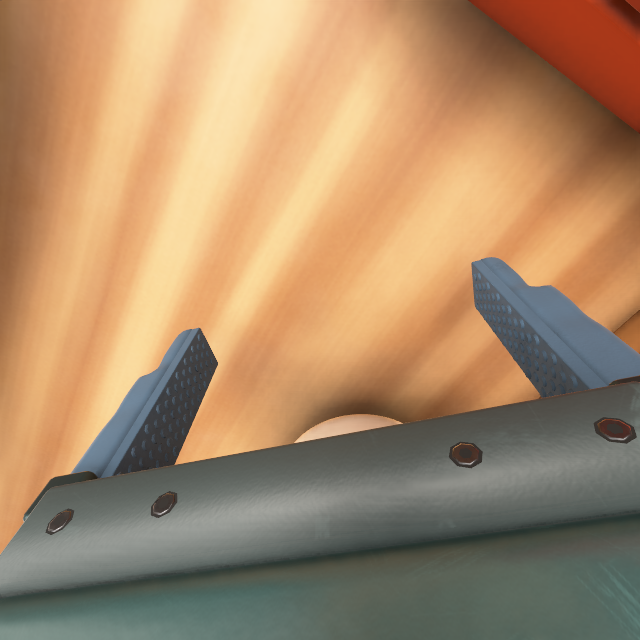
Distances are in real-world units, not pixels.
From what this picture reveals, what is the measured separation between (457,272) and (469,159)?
52 mm

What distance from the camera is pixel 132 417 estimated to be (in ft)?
0.363

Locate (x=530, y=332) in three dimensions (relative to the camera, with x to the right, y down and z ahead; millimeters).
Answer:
(56, 3, 99)

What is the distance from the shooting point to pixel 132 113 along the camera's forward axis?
15.4 cm

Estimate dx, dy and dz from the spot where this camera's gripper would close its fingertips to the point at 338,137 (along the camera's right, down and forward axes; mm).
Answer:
(2, -76, 4)

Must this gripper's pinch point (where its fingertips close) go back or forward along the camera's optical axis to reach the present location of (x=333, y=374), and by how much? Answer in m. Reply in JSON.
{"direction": "forward", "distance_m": 0.066}

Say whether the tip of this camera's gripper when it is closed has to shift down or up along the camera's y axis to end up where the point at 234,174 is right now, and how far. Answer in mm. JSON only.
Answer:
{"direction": "up", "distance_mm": 63}

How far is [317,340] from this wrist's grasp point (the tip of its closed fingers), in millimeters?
56

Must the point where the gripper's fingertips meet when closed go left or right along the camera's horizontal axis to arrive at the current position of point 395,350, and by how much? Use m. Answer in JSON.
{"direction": "right", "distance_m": 0.037}

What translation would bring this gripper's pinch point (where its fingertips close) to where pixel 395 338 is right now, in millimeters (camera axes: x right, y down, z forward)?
(36, 12, 53)

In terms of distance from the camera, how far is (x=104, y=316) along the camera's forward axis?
0.665ft

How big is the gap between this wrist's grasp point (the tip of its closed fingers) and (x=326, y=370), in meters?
0.072

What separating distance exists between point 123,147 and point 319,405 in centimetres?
16.9

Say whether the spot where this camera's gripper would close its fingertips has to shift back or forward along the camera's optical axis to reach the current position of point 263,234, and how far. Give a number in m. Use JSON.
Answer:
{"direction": "forward", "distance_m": 0.025}

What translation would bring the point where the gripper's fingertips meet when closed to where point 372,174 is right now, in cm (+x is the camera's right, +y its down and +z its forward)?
(1.7, -6.3, 1.1)

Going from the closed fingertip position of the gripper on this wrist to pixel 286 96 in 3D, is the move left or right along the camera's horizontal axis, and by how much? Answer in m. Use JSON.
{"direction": "left", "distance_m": 0.019}

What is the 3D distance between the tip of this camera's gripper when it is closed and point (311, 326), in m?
0.051

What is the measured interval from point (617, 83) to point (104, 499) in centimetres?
18.9

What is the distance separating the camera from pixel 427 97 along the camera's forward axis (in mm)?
149

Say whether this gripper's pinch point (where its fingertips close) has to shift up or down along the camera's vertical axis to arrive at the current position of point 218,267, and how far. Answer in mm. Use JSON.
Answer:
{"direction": "up", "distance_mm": 25}
